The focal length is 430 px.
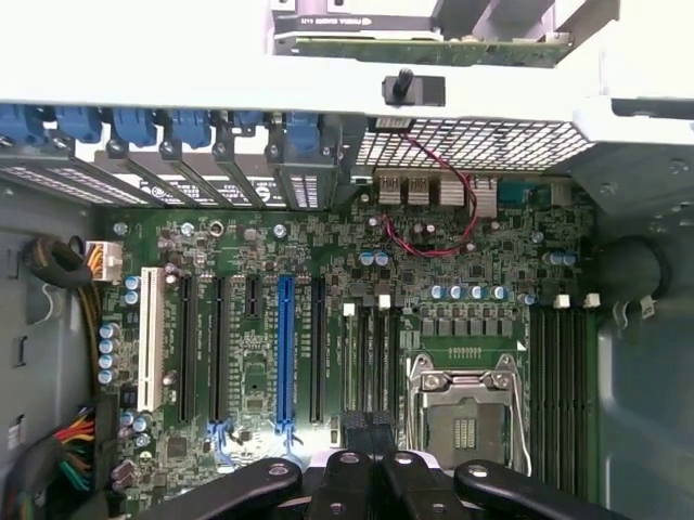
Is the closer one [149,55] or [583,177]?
[149,55]

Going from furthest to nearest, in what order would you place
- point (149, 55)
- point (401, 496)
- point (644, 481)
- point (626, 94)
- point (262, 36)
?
point (262, 36), point (644, 481), point (626, 94), point (149, 55), point (401, 496)

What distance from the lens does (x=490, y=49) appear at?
0.229 m

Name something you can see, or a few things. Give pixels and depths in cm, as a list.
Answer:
- CPU socket [464,417]: 27.7 cm

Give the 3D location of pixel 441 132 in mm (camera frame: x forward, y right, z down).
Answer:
(189, 42, -59)

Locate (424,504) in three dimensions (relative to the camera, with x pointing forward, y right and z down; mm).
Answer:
(79, 15, 45)

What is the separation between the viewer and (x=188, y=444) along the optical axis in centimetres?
26.8

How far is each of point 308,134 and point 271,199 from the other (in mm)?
98

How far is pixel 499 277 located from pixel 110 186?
23.9 centimetres

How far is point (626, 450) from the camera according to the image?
0.862 feet

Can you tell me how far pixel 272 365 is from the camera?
0.898 ft

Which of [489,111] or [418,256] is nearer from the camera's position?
[489,111]

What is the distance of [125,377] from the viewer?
267 mm

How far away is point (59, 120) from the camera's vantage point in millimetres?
153

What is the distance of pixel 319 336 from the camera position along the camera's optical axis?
273mm

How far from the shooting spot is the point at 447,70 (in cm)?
13.2

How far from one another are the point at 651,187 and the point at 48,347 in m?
0.318
